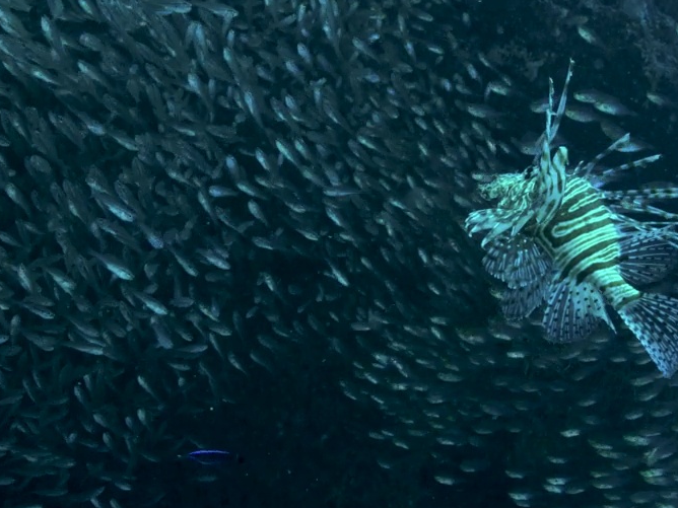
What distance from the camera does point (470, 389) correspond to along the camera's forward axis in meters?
5.90

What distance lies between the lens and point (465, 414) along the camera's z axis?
596 cm

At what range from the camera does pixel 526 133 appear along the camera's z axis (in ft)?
19.8

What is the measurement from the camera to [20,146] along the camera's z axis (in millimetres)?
5544

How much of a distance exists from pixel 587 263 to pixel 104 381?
396 centimetres

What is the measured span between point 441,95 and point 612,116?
5.23 ft

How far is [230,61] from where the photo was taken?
17.6 ft

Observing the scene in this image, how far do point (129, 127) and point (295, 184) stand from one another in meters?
1.37

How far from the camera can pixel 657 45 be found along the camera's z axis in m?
6.07

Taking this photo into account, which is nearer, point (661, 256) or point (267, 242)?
point (661, 256)

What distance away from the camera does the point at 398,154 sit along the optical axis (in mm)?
5659

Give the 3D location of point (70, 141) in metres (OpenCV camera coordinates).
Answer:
(-2.04, -0.88, 5.65)

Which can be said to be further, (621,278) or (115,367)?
(115,367)

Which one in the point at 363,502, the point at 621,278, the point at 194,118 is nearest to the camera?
the point at 621,278

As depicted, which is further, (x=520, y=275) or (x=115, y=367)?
(x=115, y=367)

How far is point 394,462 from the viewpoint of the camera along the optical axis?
6.40 m

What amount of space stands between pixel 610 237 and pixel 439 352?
2640 mm

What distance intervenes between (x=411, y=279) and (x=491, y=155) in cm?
124

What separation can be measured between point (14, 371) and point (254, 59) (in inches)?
120

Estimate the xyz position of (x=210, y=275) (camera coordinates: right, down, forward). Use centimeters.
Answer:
(-100, 16, 574)

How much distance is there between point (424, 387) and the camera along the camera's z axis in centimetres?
582

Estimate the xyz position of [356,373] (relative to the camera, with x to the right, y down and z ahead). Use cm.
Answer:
(17, 102, 609)

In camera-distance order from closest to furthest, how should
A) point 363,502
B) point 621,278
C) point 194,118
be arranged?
point 621,278 < point 194,118 < point 363,502
